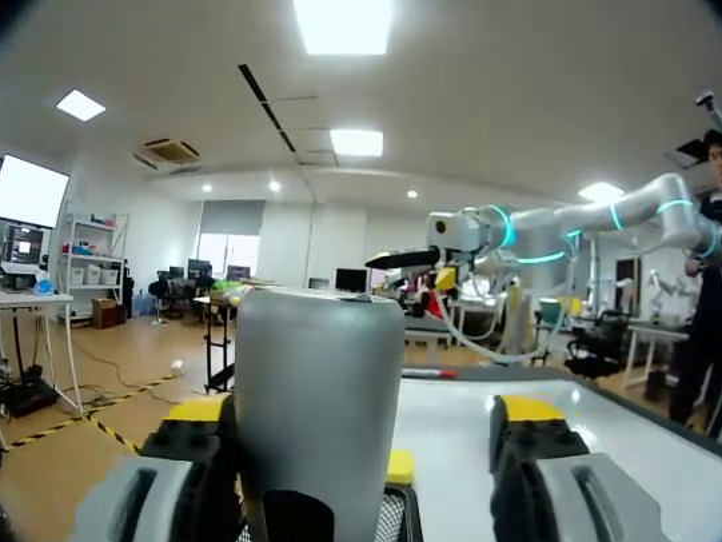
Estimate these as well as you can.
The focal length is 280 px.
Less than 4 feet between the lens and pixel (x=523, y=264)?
Yes.
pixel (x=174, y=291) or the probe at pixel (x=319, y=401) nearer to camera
The probe at pixel (x=319, y=401).
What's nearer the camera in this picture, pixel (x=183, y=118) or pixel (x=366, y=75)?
Pixel (x=366, y=75).
